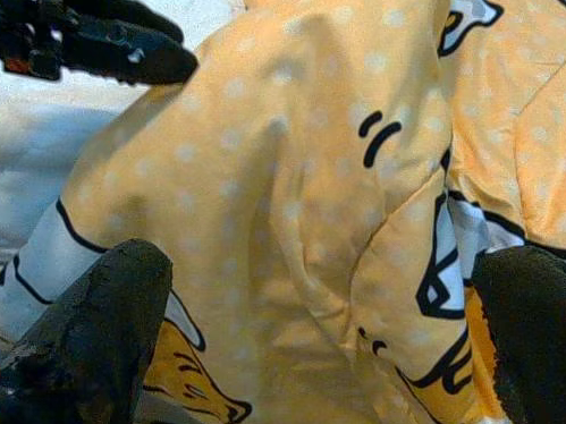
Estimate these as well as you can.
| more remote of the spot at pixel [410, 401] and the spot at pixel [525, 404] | the spot at pixel [410, 401] |
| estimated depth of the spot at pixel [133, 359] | 7.7 cm |
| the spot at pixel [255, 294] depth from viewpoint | 30.0 cm |
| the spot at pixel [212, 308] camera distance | 30.4 cm |
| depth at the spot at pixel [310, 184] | 26.0 cm |
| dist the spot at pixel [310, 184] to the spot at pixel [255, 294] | 8.7 cm |
